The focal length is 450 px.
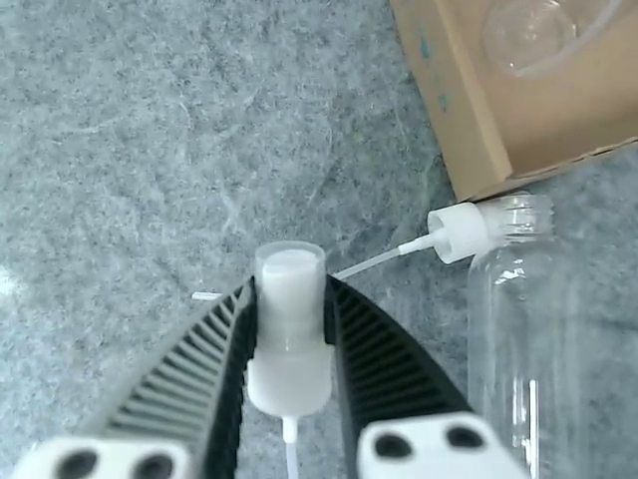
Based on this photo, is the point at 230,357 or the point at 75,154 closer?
the point at 230,357

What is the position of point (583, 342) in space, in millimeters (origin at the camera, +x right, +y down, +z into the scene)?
(107, 41, 183)

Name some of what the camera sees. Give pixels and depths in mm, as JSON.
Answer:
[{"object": "box", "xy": [469, 121], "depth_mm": 152}]

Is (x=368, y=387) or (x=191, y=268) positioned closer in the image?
(x=368, y=387)

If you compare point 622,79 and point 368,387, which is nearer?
point 368,387

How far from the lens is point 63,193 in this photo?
0.205 metres

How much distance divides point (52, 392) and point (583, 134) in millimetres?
254

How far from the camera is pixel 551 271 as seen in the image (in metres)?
0.187

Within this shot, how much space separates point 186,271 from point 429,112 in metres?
0.124

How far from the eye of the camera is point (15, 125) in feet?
0.694

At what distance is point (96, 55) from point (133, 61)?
0.019 m

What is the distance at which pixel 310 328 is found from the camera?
0.410 ft

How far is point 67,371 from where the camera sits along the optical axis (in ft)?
0.640

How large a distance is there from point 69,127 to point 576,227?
0.752 feet

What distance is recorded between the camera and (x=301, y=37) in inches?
8.18

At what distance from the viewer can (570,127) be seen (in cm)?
19.4

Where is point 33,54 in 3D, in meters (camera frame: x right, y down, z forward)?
(-0.137, -0.090, 0.216)

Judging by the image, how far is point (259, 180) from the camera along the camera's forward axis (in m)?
0.199
